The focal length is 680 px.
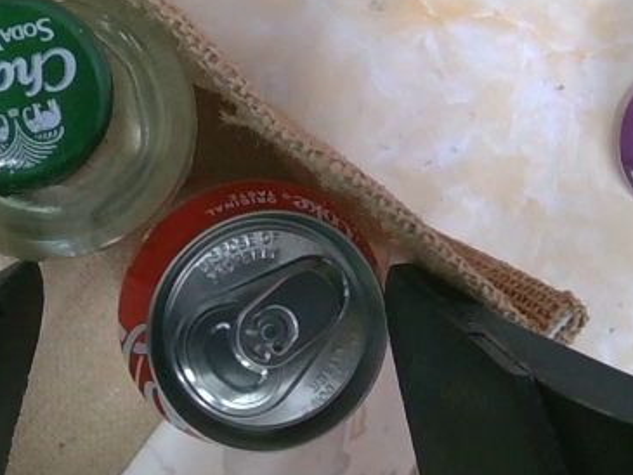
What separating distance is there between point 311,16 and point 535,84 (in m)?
0.100

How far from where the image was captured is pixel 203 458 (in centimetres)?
26.5

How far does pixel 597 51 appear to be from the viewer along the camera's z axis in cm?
29.8

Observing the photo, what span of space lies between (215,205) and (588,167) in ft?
0.679

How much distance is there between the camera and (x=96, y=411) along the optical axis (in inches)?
10.03

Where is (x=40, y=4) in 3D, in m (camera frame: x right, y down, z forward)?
(-0.036, -0.031, 0.083)

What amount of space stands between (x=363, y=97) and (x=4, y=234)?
17.5 cm

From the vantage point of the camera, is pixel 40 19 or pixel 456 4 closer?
pixel 40 19

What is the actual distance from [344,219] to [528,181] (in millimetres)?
165

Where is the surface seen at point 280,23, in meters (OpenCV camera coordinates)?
(-0.014, -0.083, 0.259)

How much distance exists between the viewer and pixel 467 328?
0.106 meters

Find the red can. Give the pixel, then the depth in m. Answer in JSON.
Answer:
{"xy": [266, 338], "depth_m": 0.149}

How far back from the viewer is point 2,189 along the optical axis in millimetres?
85

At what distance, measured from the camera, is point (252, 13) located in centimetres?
25.5

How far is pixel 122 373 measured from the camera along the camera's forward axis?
255mm

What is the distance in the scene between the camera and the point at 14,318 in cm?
12.6

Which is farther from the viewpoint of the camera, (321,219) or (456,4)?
(456,4)

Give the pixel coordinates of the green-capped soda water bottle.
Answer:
(35, 111)

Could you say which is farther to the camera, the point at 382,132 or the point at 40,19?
the point at 382,132
